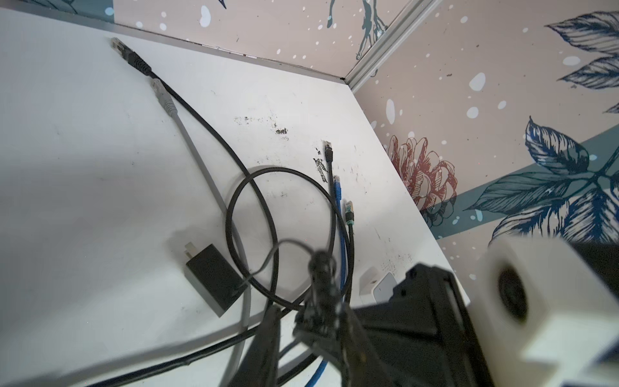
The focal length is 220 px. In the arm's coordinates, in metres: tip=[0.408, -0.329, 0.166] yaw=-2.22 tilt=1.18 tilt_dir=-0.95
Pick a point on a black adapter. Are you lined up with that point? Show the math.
Black adapter: pixel (214, 278)
Going straight down, the gripper lands at: (206, 336)
Offset right in the image ≈ -0.009 m (as if seen from straight overhead; perspective puts the point's pixel right of the landing spot)
Offset up in the image ≈ 0.040 m
Image right, in the arm's axes = (cos(yaw), sin(yaw)) = (cos(-2.22), sin(-2.22)) = (-0.605, -0.797)
Image up, in the arm's axes = (-sin(yaw), cos(yaw)) = (0.797, -0.605)
Move = offset right × image right + offset up × image up = -0.009 × (-0.605, -0.797) + 0.040 × (0.797, -0.605) = (0.037, -0.017) m
New position = tip + move = (0.408, -0.329) + (0.037, -0.017) = (0.445, -0.346) m
Length of the move = √(0.037² + (-0.017)²) = 0.041 m
Lined up (within 0.02 m)? 0.041 ≥ 0.02, so no
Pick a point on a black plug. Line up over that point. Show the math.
Black plug: pixel (129, 55)
Going straight down, the gripper lands at: (206, 336)
Offset right in the image ≈ -0.157 m
Offset up in the image ≈ 0.251 m
Image right, in the arm's axes = (cos(yaw), sin(yaw)) = (cos(-2.22), sin(-2.22)) = (-0.605, -0.797)
Image up, in the arm's axes = (-sin(yaw), cos(yaw)) = (0.797, -0.605)
Move = offset right × image right + offset up × image up = -0.157 × (-0.605, -0.797) + 0.251 × (0.797, -0.605) = (0.295, -0.027) m
New position = tip + move = (0.408, -0.329) + (0.295, -0.027) = (0.703, -0.356) m
Length of the move = √(0.295² + (-0.027)²) = 0.296 m
Lined up before the move (within 0.02 m)? 0.296 ≥ 0.02, so no
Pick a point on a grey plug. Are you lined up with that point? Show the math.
Grey plug: pixel (163, 98)
Going straight down, the gripper lands at: (206, 336)
Offset right in the image ≈ -0.109 m
Offset up in the image ≈ 0.220 m
Image right, in the arm's axes = (cos(yaw), sin(yaw)) = (cos(-2.22), sin(-2.22)) = (-0.605, -0.797)
Image up, in the arm's axes = (-sin(yaw), cos(yaw)) = (0.797, -0.605)
Move = offset right × image right + offset up × image up = -0.109 × (-0.605, -0.797) + 0.220 × (0.797, -0.605) = (0.241, -0.046) m
New position = tip + move = (0.408, -0.329) + (0.241, -0.046) = (0.649, -0.375) m
Length of the move = √(0.241² + (-0.046)²) = 0.245 m
Lined up (within 0.02 m)? 0.245 ≥ 0.02, so no
